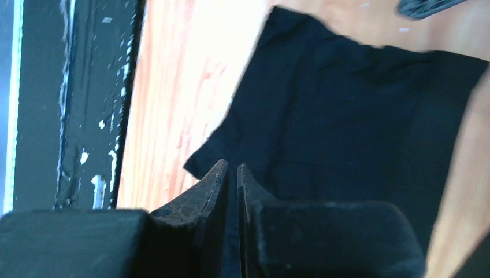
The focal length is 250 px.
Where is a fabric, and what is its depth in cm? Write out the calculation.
Location: (339, 127)
Edges: (238, 86), (451, 155)
Size in pixels = √((451 − 238)² + (155 − 86)²) = 224 px
Physical size ≈ 20.3 cm
Depth = focal length × physical size ÷ size in pixels = 250 × 20.3 ÷ 224 = 22.7 cm
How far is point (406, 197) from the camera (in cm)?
22.9
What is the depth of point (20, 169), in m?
0.276
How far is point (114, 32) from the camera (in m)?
0.246
